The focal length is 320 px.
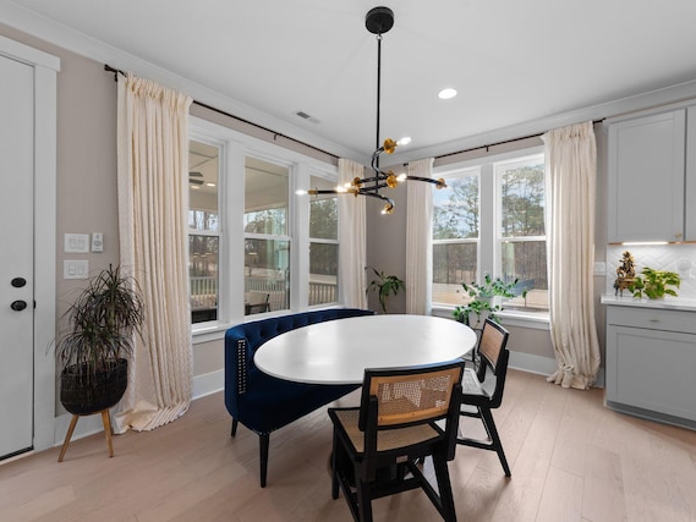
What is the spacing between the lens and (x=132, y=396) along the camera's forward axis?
2389 millimetres

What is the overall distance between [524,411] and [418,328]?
1288 millimetres

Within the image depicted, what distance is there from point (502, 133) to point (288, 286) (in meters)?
3.11

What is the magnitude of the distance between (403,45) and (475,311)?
2829 millimetres

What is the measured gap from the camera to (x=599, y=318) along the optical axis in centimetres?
329

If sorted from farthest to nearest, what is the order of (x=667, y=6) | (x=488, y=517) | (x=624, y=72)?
(x=624, y=72), (x=667, y=6), (x=488, y=517)

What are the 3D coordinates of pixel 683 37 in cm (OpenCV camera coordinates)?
(230, -153, 226)

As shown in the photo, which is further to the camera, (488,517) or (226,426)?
(226,426)

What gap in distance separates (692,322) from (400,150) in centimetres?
345

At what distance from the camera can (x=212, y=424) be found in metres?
2.48

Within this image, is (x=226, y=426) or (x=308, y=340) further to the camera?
(x=226, y=426)

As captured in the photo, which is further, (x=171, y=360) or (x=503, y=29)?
(x=171, y=360)

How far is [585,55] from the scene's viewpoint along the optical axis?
2445 mm

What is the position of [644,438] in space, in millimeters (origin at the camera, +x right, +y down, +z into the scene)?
(2131, 1278, 2368)

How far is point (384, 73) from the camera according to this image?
8.81 feet

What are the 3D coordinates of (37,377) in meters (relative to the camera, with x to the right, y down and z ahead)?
(-2.07, 0.77, 2.08)

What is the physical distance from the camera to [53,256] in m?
2.13

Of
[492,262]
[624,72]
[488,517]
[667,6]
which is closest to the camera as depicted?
[488,517]

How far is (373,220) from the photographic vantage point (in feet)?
16.5

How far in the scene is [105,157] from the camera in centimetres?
237

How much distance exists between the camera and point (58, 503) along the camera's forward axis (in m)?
1.66

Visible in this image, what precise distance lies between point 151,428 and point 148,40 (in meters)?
2.85

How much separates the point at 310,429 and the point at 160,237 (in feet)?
6.30
